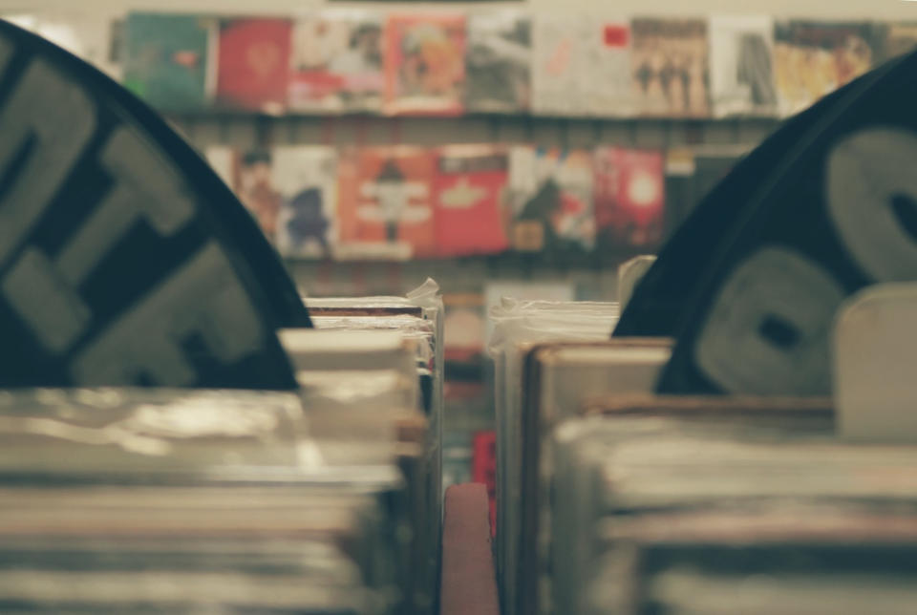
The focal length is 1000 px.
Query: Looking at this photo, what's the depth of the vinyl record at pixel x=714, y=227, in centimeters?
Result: The distance between the lens and the vinyl record at pixel x=714, y=227 is 28.5 centimeters.
